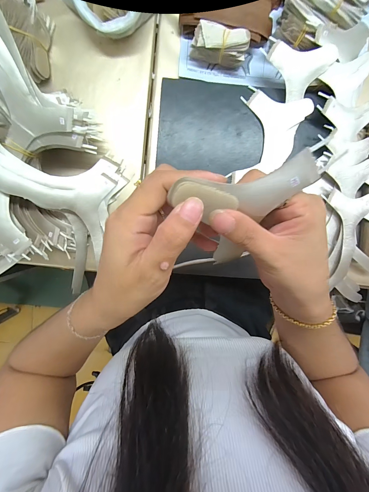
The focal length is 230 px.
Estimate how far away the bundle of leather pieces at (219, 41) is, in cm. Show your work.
Edges: (193, 36), (248, 49)
True size ≈ 8.6 cm
Size in the image = √((248 - 193)² + (49 - 36)²) = 57 px
Depth = focal length × true size / size in the image = 230 × 8.6 / 57 = 34.7 cm
